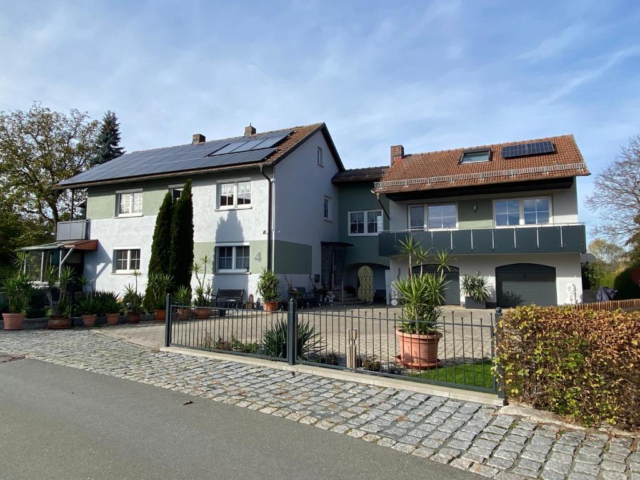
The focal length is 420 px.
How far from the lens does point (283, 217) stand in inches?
786

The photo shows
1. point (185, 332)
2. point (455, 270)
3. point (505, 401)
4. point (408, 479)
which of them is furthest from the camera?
point (455, 270)

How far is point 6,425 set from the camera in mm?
4668

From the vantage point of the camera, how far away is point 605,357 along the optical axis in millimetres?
4461

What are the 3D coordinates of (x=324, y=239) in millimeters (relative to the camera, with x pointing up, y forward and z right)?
(53, 23797, 230)

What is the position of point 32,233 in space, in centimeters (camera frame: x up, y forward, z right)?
(50, 3206, -2191)

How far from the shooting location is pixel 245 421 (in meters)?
4.86

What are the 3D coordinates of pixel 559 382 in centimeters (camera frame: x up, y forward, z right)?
(-163, 483, 274)

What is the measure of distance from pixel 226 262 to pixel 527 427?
17.1 m

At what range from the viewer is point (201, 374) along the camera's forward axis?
7.11 metres

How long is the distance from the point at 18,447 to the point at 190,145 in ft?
80.4

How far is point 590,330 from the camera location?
464 centimetres

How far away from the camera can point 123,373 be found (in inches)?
283

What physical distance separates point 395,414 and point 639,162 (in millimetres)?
31820

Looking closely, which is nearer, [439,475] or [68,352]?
[439,475]

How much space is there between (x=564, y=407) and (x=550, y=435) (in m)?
0.66

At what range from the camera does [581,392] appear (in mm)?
4648

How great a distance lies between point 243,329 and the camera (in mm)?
12961

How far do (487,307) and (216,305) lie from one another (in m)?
12.2

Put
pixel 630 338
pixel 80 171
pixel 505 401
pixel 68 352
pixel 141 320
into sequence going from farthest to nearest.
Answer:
1. pixel 80 171
2. pixel 141 320
3. pixel 68 352
4. pixel 505 401
5. pixel 630 338

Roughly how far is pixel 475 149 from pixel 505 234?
640cm

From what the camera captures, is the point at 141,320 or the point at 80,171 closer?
the point at 141,320
